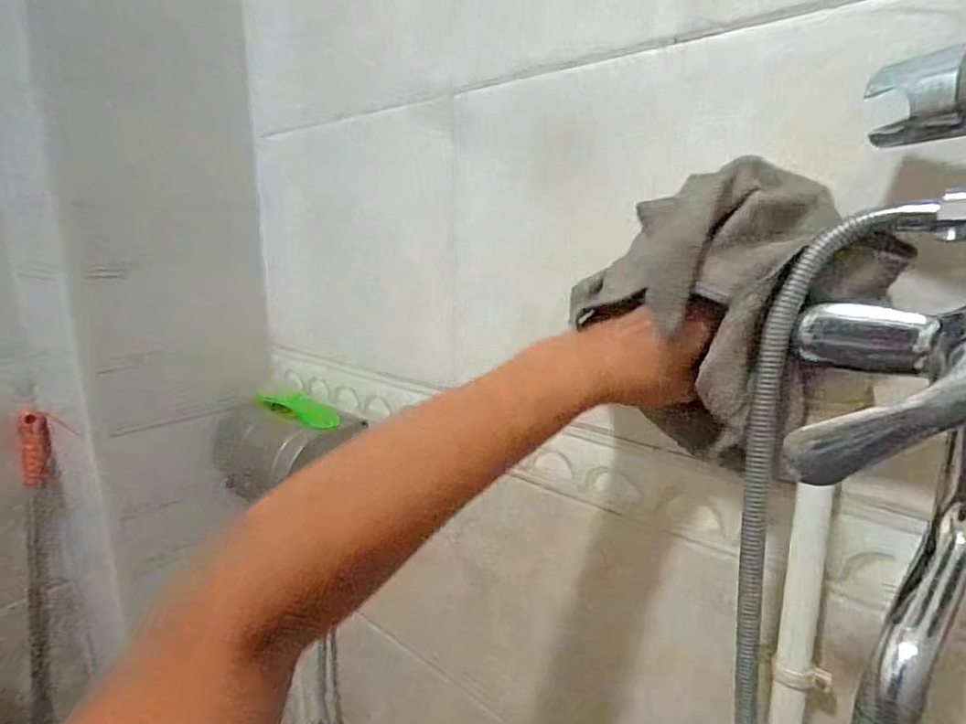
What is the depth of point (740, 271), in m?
0.318
